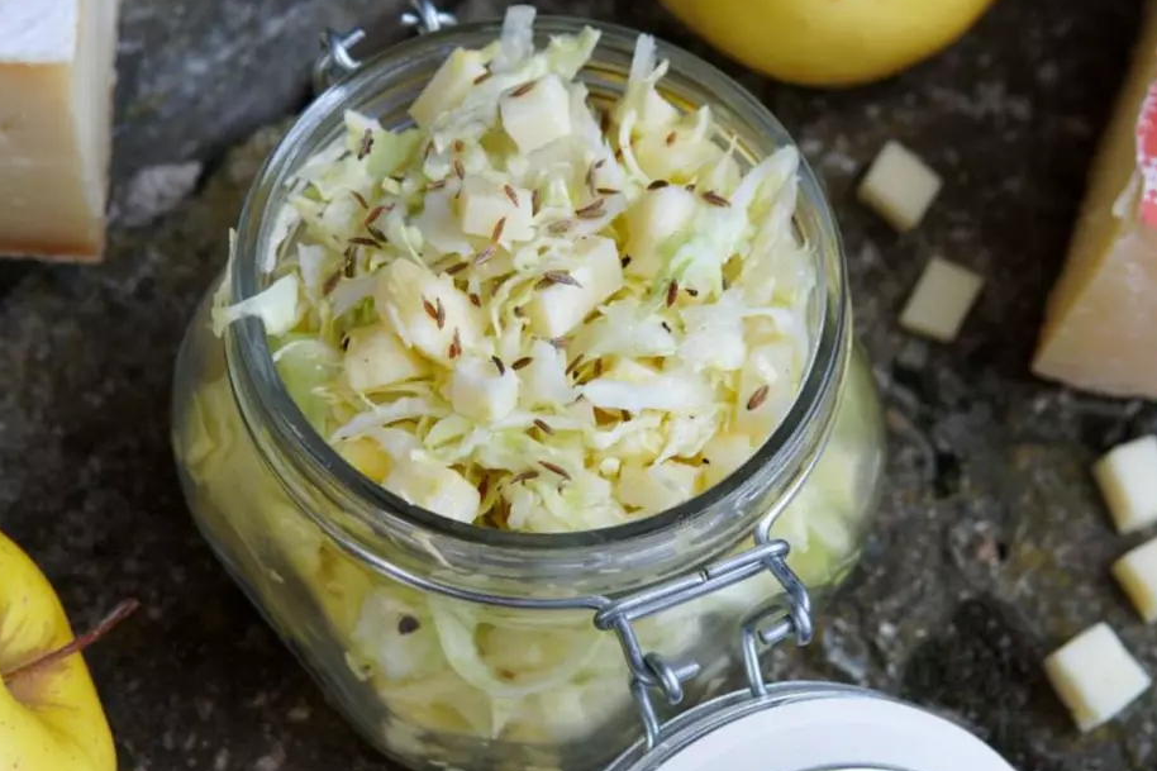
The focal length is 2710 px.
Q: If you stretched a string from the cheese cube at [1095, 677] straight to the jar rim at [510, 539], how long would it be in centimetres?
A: approximately 13.9 cm
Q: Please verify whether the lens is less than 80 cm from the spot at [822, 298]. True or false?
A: true
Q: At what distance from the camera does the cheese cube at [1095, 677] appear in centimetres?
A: approximately 47.7 cm
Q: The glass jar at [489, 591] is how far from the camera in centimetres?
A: approximately 40.3 cm
